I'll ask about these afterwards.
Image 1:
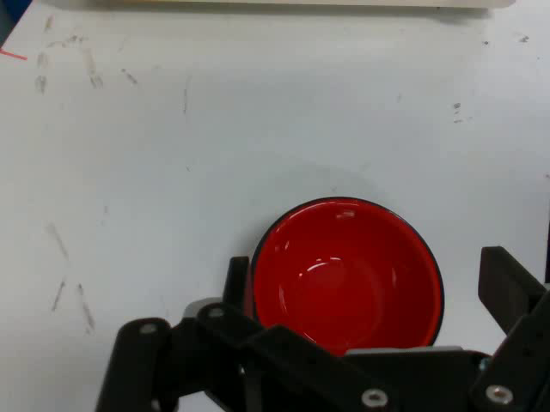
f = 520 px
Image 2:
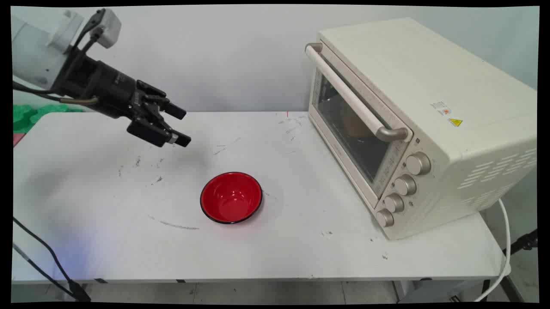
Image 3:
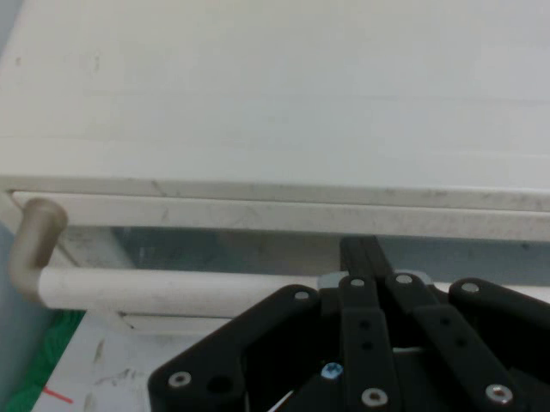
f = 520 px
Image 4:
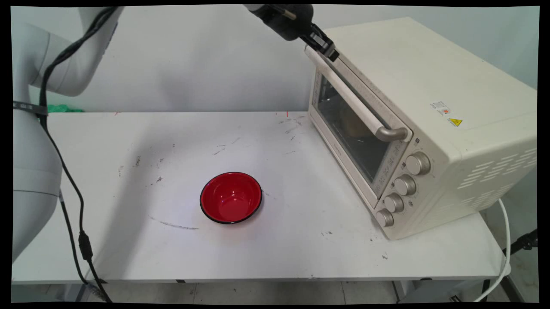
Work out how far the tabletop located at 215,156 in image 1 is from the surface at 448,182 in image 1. roughly 23.7cm
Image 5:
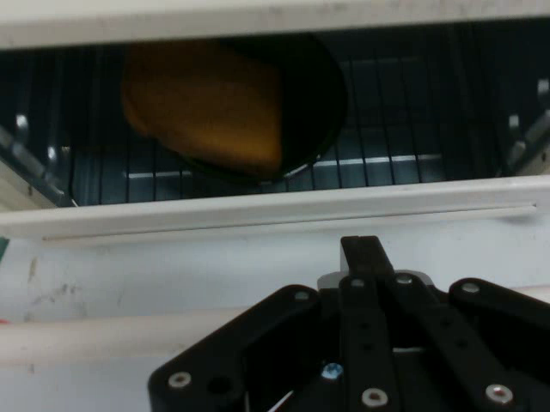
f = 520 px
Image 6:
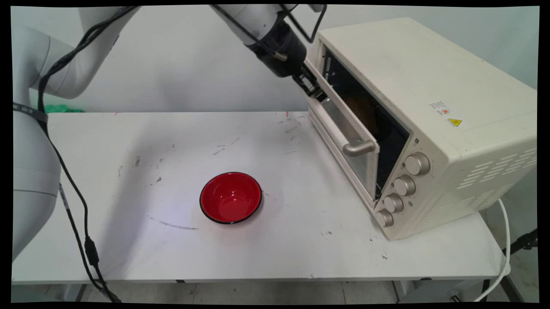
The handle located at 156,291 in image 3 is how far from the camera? I'd estimate 24.4cm.
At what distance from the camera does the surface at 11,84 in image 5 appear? Approximately 37.3cm.
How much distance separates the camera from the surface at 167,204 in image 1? Maybe 50.5cm.
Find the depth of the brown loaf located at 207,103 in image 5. The camera is 41.6cm from the brown loaf located at 207,103 in image 5.
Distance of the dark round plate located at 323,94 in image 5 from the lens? About 43.9cm.
